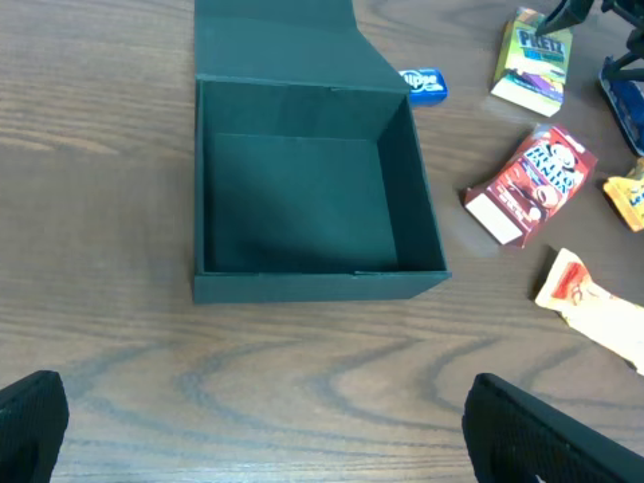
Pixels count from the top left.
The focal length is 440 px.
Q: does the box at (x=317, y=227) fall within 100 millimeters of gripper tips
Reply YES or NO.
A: NO
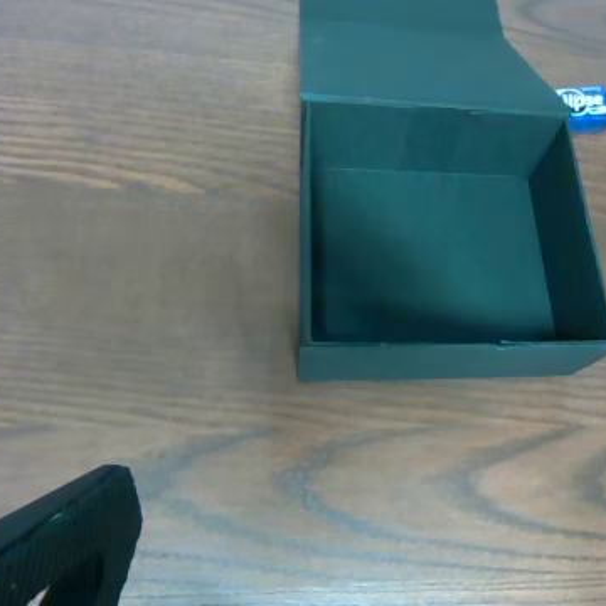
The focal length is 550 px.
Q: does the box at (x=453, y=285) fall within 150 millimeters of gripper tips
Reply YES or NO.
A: NO
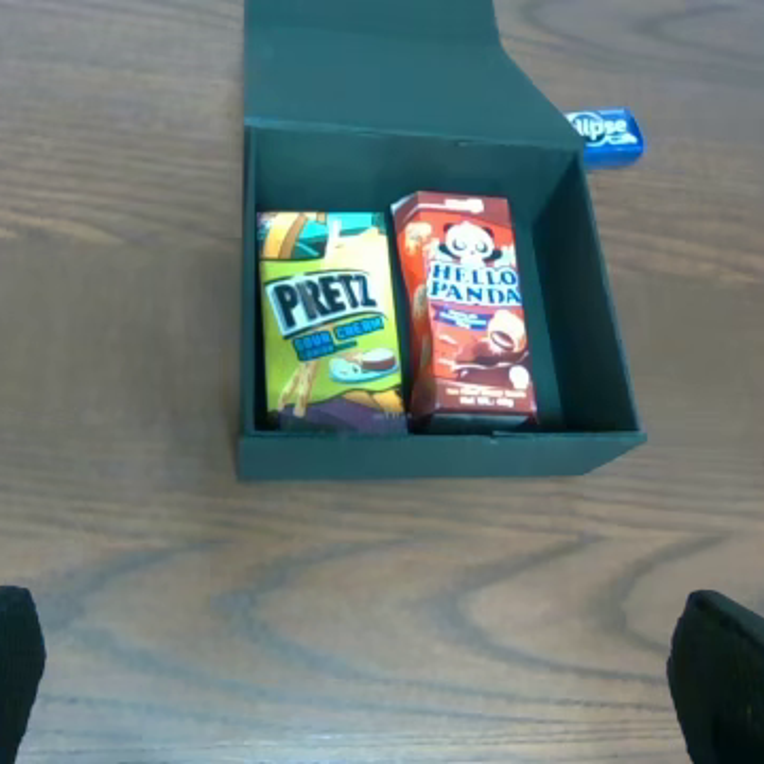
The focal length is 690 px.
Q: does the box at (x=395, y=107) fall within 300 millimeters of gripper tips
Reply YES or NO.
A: NO
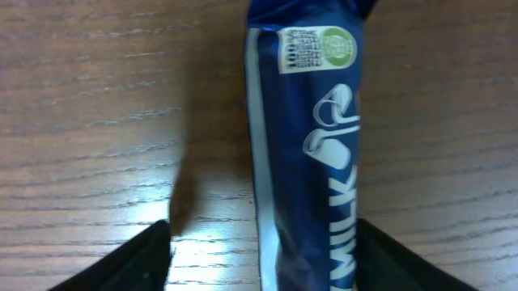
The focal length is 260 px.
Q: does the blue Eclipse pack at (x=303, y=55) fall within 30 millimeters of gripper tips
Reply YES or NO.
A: NO
